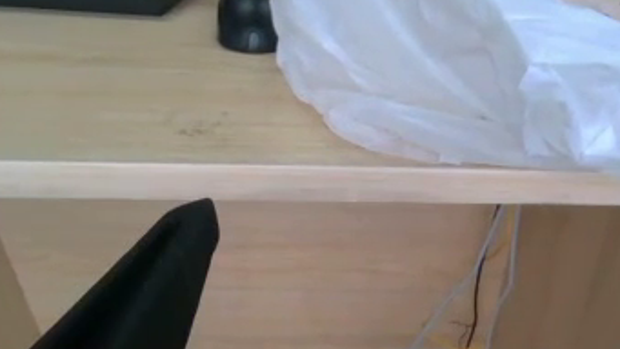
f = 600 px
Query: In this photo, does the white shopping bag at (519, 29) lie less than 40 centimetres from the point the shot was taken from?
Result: Yes
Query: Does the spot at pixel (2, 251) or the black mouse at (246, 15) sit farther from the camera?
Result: The spot at pixel (2, 251)
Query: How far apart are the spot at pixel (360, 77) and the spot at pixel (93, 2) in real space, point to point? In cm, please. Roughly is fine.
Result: 25 centimetres
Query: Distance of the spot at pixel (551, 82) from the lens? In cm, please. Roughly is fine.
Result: 17 centimetres
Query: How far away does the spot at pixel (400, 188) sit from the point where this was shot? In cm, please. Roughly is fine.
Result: 27 centimetres
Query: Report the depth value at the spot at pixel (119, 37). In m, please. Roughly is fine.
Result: 0.41 metres
